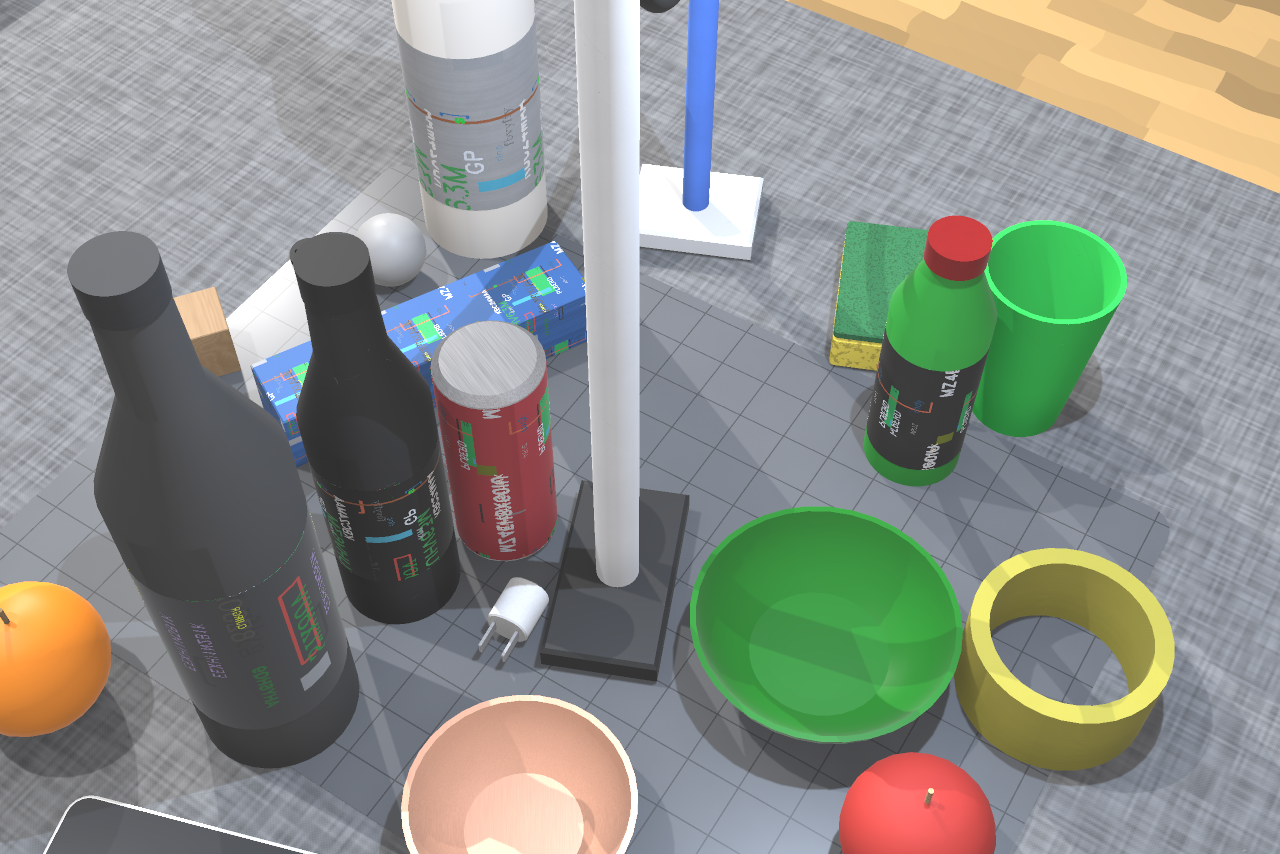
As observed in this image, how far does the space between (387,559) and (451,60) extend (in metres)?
0.271

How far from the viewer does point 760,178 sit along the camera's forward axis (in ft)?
3.109

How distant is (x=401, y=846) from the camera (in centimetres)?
69.8

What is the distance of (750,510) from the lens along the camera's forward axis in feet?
2.663

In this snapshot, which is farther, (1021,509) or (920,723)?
(1021,509)

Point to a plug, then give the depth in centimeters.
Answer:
(515, 613), 75.0 centimeters

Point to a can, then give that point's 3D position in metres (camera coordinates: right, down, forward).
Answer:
(497, 438), at (-0.066, 0.005, 0.706)

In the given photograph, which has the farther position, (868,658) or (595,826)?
(868,658)

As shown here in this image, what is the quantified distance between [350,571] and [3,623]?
0.514 feet

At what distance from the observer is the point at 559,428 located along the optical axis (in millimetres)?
845

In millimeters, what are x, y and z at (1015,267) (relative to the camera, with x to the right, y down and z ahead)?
(200, -85, 814)

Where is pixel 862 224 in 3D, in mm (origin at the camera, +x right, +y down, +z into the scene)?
(131, -119, 901)

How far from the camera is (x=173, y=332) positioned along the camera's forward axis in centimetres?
52.7

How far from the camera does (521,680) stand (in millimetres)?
749

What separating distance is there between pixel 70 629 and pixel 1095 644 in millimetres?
492

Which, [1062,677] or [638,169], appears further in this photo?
[1062,677]

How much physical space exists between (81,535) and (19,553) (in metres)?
0.032

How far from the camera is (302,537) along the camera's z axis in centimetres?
62.2

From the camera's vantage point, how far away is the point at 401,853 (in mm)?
696
